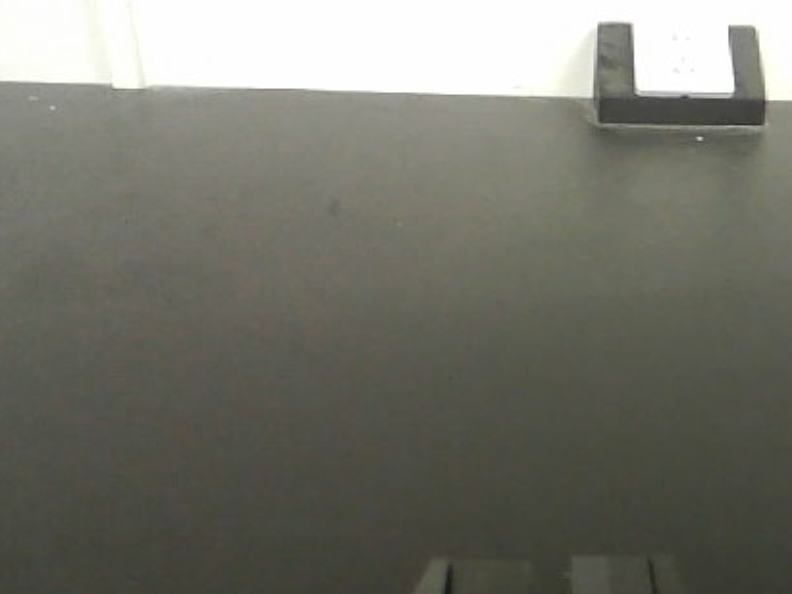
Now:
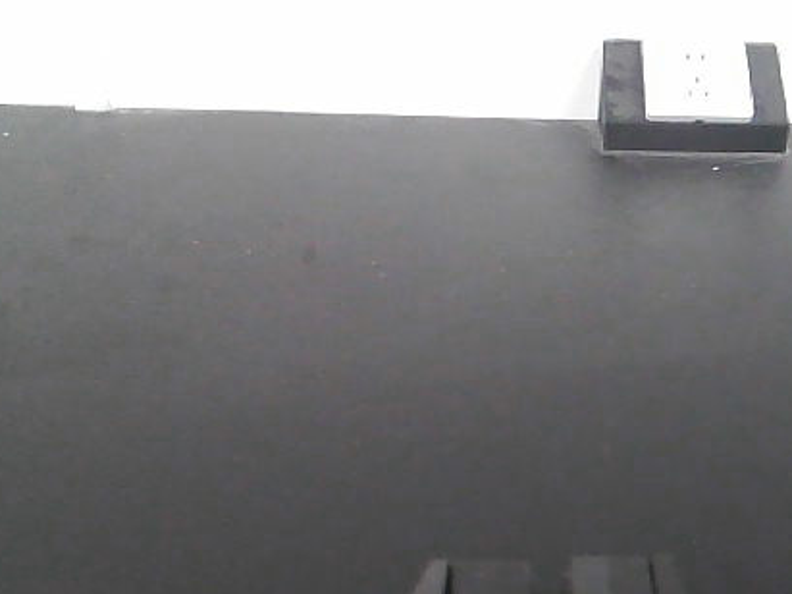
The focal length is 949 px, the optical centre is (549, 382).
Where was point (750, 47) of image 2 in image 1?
[732, 29]
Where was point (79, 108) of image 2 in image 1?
[117, 86]
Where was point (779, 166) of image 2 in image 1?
[758, 138]
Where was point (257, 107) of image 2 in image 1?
[277, 85]
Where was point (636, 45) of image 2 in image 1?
[627, 27]
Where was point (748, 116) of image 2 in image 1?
[730, 92]
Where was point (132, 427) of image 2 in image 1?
[194, 340]
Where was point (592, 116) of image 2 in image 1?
[588, 93]
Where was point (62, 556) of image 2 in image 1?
[148, 431]
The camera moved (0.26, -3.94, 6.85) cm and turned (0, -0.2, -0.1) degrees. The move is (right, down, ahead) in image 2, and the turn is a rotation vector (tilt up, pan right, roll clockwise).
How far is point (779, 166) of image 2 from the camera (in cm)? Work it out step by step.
Same point in image 1: (758, 138)
Lens distortion: small
With the camera's turn undone = (758, 138) rotated by (0, 0.2, 0.1) degrees = (762, 138)
Shift in y = 138 − 166 = -28 px
Pixels from centre = 138 − 382 = -244 px
Depth = (focal length × move down − pixels from centre × move ahead) ÷ shift = (949 × (-3.94) − (-244) × 6.85) ÷ (-28) = (-3739.06 − (-1671.4)) ÷ (-28) = -2067.66 ÷ (-28) = 73.8 cm
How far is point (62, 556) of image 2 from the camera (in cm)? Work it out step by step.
Same point in image 1: (148, 431)
Lens distortion: small
With the camera's turn undone = (148, 431) rotated by (0, 0.2, 0.1) degrees = (152, 430)
Shift in y = 430 − 556 = -126 px
Pixels from centre = 430 − 382 = 48 px
Depth = (focal length × move down − pixels from centre × move ahead) ÷ shift = (949 × (-3.94) − 48 × 6.85) ÷ (-126) = (-3739.06 − 328.8) ÷ (-126) = -4067.86 ÷ (-126) = 32.3 cm
